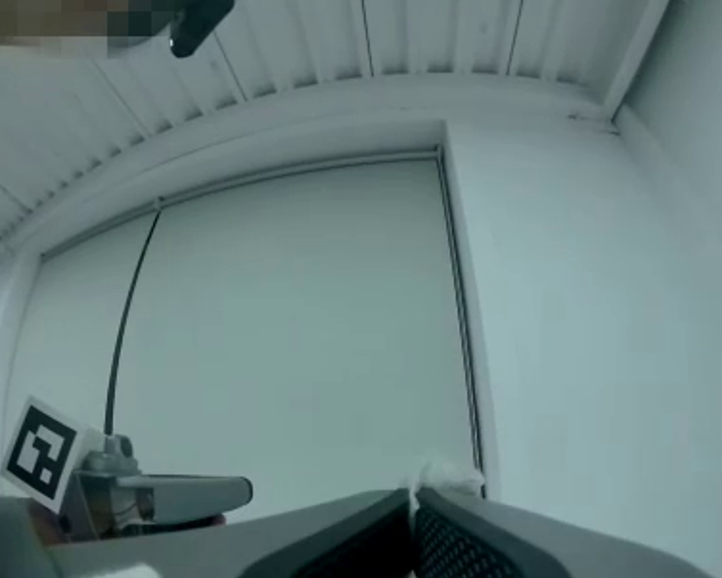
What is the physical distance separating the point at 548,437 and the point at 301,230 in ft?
4.34

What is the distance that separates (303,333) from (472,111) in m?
1.37

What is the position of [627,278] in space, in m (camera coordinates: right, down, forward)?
(0.941, -0.083, 0.786)

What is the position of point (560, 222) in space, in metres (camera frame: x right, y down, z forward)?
(0.737, -0.282, 0.946)

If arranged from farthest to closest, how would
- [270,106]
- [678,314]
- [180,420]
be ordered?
[270,106] → [180,420] → [678,314]

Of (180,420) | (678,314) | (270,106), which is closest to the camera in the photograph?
(678,314)

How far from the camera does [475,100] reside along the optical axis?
133.5cm

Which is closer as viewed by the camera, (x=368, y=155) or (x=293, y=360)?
(x=293, y=360)

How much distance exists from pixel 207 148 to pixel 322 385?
150.8 centimetres

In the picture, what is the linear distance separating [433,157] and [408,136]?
170 millimetres

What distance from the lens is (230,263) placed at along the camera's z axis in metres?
1.42

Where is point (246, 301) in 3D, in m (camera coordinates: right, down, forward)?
(-0.514, 0.045, 1.292)

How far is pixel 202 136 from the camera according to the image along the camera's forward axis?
1.62 metres

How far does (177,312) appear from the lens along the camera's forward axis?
136.1 cm

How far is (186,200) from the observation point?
177.9 cm

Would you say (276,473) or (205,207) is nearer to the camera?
(276,473)

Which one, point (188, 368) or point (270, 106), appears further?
point (270, 106)

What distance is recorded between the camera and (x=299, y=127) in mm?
1511

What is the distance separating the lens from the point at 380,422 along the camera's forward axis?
0.93m

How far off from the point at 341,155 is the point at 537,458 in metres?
1.66

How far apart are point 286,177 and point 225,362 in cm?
105.7

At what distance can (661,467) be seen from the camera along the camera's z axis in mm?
467

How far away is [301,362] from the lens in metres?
1.10
